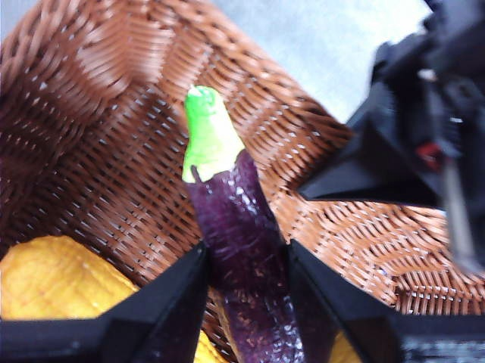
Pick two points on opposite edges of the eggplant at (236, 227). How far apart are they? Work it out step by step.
Physical span ≈ 2.6 cm
Edge pixels: (203, 236), (274, 217)
Apparent span = √((274 - 203)² + (236 - 217)²) = 73 px
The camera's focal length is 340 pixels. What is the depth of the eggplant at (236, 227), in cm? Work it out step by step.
Depth = focal length · physical span / apparent span = 340 · 2.6 / 73 = 12.1 cm
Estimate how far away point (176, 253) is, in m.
0.210
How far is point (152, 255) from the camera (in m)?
0.206
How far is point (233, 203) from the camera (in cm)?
11.5
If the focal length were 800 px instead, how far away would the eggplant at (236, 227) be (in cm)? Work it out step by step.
Depth = focal length · physical span / apparent span = 800 · 2.6 / 73 = 28.5 cm
